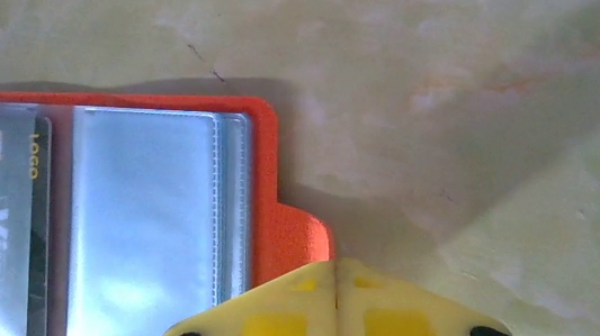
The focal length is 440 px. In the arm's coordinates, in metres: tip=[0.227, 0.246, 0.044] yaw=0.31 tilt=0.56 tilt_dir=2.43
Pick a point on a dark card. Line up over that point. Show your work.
Dark card: at (2, 224)
Going straight down, the gripper lands at: (372, 243)
Gap right in the picture ≈ -0.128 m
Gap up in the picture ≈ 0.002 m
Picture right, in the arm's axes = (cos(yaw), sin(yaw)) = (cos(0.31), sin(0.31)) = (0.952, 0.305)
Picture up, in the arm's axes = (-sin(yaw), cos(yaw)) = (-0.305, 0.952)
Move = gap right · picture right + gap up · picture up = -0.128 · (0.952, 0.305) + 0.002 · (-0.305, 0.952) = (-0.122, -0.037) m
Goal = tip + move = (0.227, 0.246) + (-0.122, -0.037) = (0.105, 0.209) m
Length of the move = √((-0.122)² + (-0.037)²) = 0.127 m
Lined up to begin with (within 0.02 m)? 0.127 ≥ 0.02, so no
